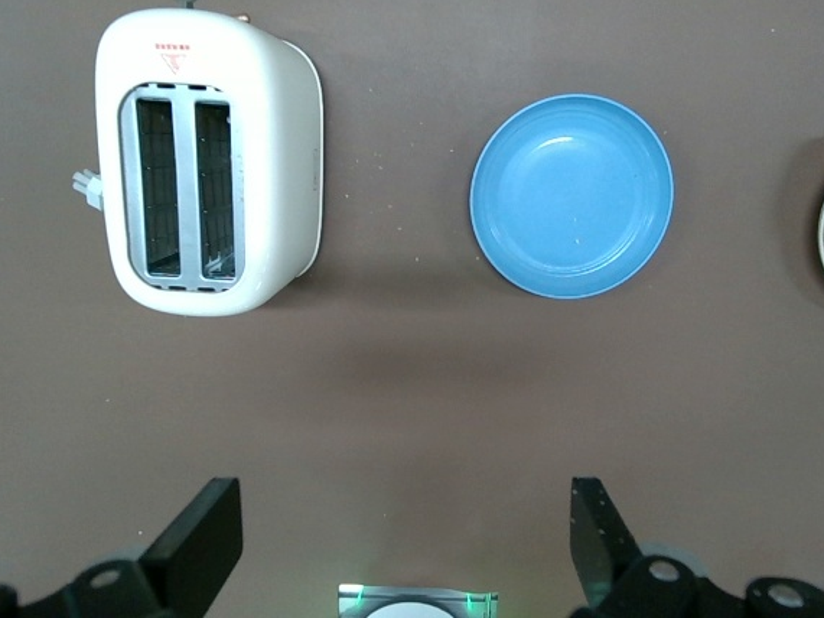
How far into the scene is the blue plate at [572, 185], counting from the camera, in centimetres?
approx. 56.0 centimetres
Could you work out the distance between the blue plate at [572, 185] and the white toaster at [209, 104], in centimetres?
approx. 33.9 centimetres
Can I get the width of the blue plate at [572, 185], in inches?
approx. 7.8 inches
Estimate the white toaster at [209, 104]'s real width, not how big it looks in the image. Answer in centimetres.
approx. 18.0 centimetres
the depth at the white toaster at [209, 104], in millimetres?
approx. 403 millimetres
